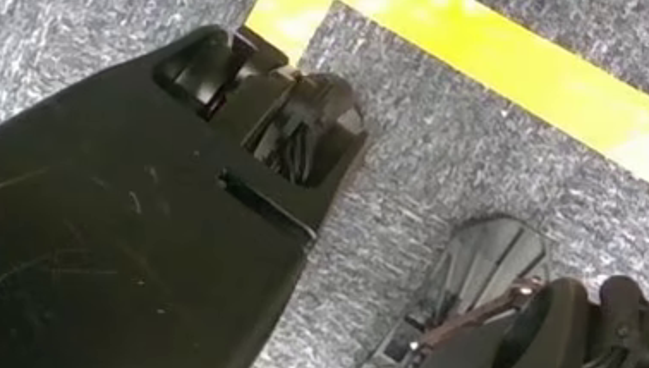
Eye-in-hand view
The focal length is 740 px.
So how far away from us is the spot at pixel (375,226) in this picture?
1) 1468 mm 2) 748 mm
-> 2)
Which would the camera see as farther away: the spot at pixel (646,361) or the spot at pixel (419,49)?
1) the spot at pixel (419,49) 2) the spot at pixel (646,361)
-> 1)
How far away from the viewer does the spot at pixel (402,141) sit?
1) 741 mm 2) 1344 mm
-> 1)
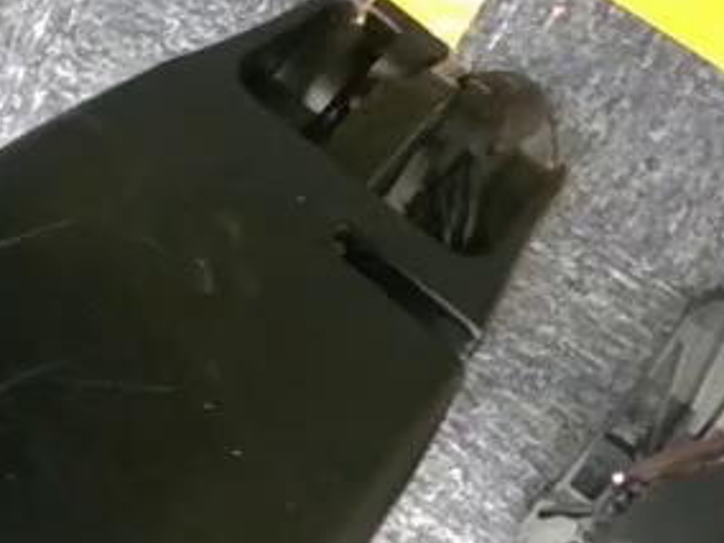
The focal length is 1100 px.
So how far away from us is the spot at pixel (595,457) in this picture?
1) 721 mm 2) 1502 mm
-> 1)
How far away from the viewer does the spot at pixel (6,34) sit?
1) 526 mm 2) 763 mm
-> 2)
